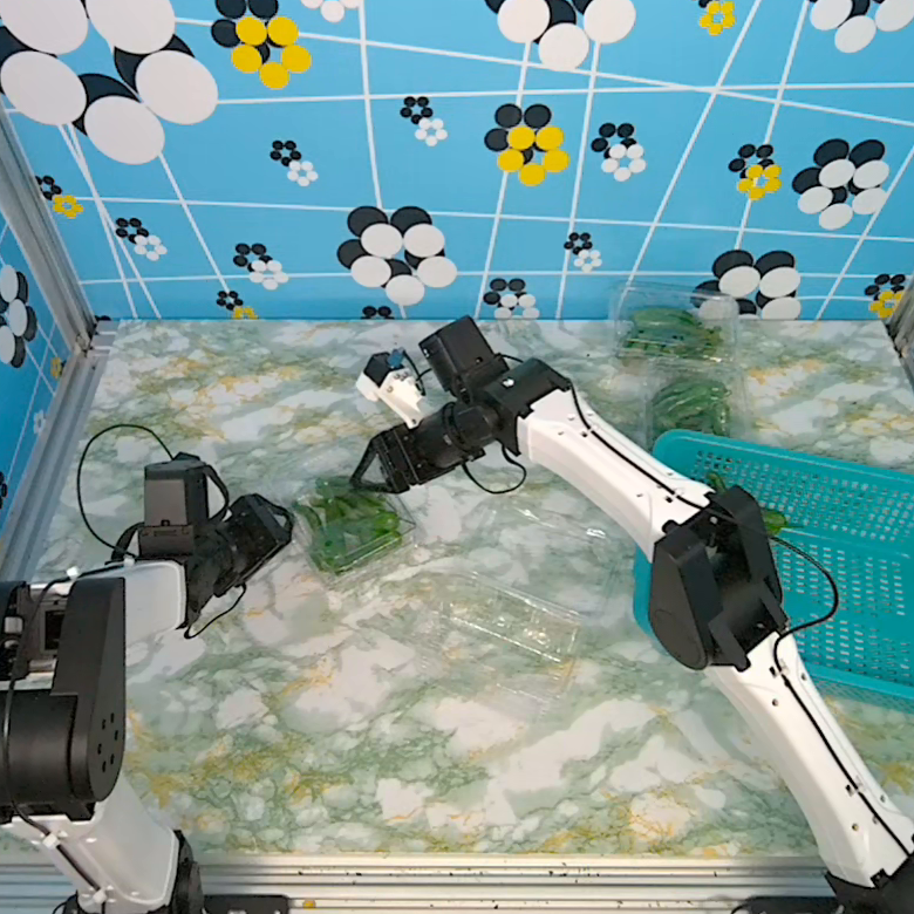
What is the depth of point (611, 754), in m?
0.86
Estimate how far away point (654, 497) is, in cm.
67.9
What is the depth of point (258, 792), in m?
0.84
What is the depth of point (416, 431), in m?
0.91
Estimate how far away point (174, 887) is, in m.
0.66
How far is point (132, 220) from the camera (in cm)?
113.5
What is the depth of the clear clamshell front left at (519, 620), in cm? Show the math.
True size: about 15.8 cm
Endpoints: (454, 589), (584, 651)
Size in the image = sqrt((584 - 454)^2 + (651 - 589)^2) = 144 px
Focal length: about 860 px
Distance from the camera = focal length * true size / size in the image = 860 * 15.8 / 144 = 94.4 cm
